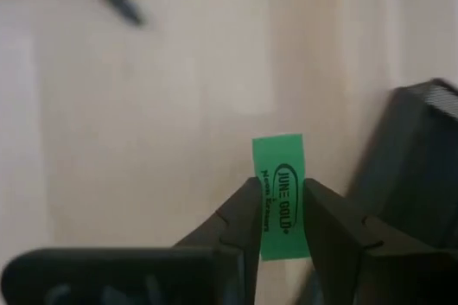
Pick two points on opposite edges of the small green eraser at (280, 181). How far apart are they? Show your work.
Actual span ≈ 4.4 cm
Edges: (277, 136), (286, 258)
Apparent span = √((286 − 277)² + (258 − 136)²) = 122 px
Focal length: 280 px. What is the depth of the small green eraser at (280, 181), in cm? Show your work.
Distance = focal length × actual span / apparent span = 280 × 4.4 / 122 = 10.1 cm
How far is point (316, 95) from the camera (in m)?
0.186
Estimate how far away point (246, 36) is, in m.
0.177
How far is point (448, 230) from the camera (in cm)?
18.9
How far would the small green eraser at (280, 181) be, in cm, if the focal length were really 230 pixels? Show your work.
Distance = focal length × actual span / apparent span = 230 × 4.4 / 122 = 8.3 cm
